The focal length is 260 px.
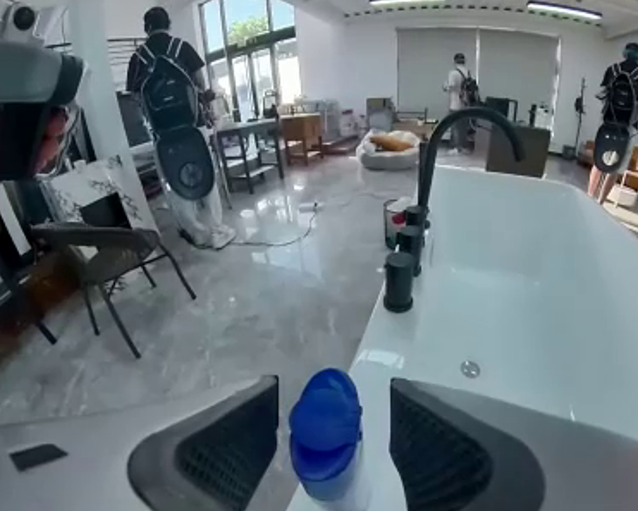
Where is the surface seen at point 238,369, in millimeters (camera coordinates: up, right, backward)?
(-464, -333, -996)

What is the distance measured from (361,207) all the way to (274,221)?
2.616 ft

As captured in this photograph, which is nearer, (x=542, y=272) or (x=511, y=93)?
(x=542, y=272)

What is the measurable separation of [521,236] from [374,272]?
79.3 cm

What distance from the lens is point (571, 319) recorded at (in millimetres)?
676

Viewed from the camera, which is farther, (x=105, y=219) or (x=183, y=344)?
(x=105, y=219)

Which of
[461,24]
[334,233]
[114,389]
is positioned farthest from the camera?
[461,24]

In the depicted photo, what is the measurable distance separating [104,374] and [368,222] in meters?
1.943

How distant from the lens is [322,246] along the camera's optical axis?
177.1 cm

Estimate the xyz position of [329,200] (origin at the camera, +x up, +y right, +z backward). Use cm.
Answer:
(54.9, 10.1, -254.3)

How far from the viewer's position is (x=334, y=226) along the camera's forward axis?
2.032m

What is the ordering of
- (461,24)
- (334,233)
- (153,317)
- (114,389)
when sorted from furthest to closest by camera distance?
(461,24) > (334,233) > (153,317) > (114,389)

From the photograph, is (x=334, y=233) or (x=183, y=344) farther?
(x=334, y=233)

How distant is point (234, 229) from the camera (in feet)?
6.974

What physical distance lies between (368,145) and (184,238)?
9.102 ft

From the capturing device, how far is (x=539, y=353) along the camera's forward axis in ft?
2.237

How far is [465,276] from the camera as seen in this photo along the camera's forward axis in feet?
3.539

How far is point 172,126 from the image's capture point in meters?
1.542

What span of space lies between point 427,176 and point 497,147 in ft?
5.412

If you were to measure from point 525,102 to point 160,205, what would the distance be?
6.282 metres

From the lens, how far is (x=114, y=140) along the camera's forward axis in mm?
1628

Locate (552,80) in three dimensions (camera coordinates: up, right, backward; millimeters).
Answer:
(3368, 4422, -3259)

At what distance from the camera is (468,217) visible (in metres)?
1.058
